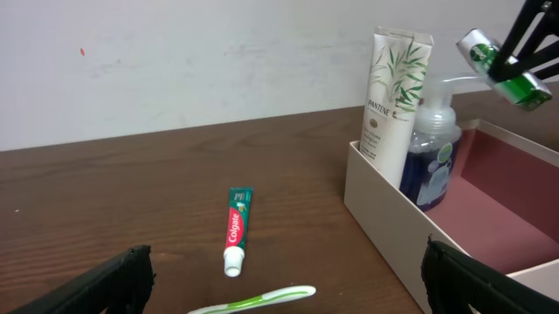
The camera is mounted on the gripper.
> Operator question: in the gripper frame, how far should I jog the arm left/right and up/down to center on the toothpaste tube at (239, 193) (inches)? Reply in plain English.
The alignment correction needed for the toothpaste tube at (239, 193) in the tool frame is 2.3 inches to the left and 5.5 inches down.
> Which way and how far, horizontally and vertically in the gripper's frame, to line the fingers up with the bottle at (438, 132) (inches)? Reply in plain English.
To line the gripper up with the bottle at (438, 132) in its own frame, it should move 6.5 inches to the right and 1.4 inches down.
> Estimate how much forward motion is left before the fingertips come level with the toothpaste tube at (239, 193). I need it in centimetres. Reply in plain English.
The approach depth from the fingertips to the toothpaste tube at (239, 193) is about 25.3 centimetres.
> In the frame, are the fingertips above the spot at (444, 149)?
No.
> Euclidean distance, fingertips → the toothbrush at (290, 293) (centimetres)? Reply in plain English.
Right now, the toothbrush at (290, 293) is 18.8 centimetres from the gripper tips.
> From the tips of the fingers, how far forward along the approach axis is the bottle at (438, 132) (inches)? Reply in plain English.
The approach depth from the fingertips to the bottle at (438, 132) is about 8.3 inches.
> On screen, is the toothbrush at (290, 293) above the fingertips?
No.
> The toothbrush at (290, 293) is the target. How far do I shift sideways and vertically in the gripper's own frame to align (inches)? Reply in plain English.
The in-plane displacement from the gripper axis to the toothbrush at (290, 293) amounts to 0.3 inches to the right and 6.1 inches down.
